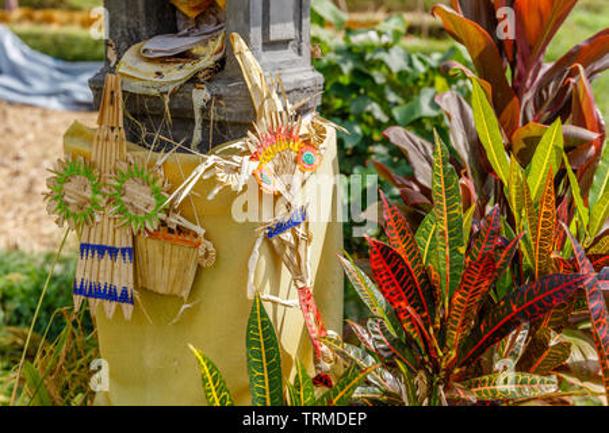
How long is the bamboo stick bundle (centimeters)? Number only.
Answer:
34
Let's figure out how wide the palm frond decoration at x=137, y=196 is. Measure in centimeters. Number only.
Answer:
10
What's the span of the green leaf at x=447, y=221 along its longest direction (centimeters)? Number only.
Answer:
24
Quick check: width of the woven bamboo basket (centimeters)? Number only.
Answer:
10
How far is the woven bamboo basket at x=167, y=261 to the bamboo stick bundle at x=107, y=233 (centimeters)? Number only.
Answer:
10
